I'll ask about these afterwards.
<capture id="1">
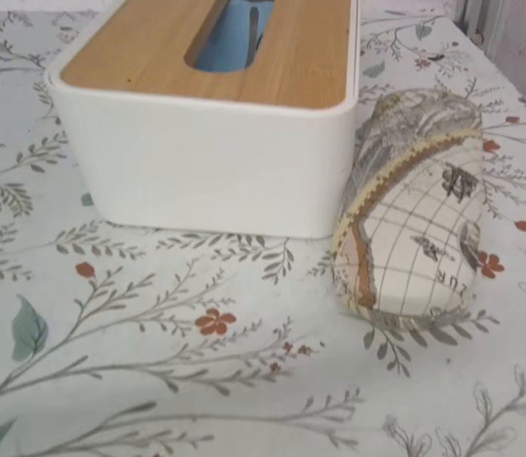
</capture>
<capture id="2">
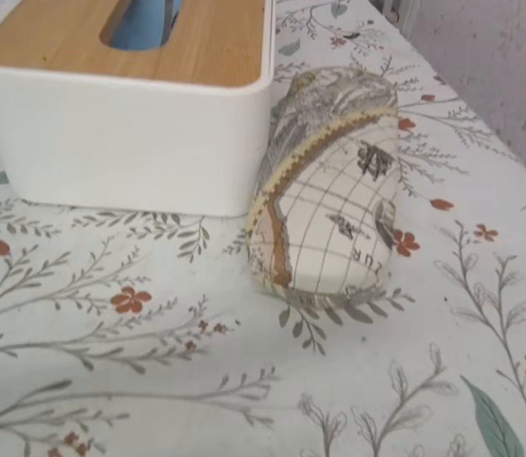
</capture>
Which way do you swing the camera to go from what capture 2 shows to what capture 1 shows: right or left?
Left.
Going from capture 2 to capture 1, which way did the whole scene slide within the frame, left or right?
Right.
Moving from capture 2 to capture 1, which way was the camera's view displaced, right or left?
Left.
